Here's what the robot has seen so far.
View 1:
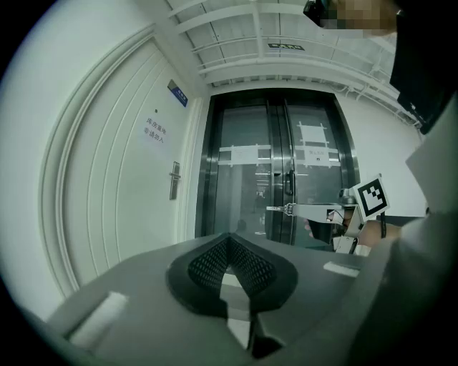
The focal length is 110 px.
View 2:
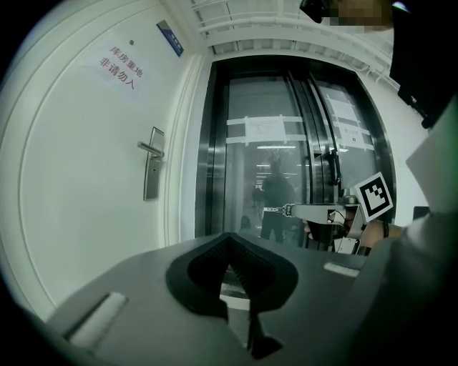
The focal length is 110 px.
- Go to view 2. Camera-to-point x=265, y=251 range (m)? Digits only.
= 0.070
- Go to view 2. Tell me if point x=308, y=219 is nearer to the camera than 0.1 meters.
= nope
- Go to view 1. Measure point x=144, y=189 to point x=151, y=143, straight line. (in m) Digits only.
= 0.322
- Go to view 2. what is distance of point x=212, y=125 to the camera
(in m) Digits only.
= 0.798
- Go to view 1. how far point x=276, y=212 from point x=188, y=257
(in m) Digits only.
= 1.176
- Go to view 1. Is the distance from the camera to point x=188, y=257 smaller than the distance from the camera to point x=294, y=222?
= yep
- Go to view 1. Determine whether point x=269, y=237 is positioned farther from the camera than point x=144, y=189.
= yep
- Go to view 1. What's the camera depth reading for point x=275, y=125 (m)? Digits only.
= 1.176
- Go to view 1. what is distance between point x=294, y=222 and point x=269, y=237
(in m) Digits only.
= 0.310
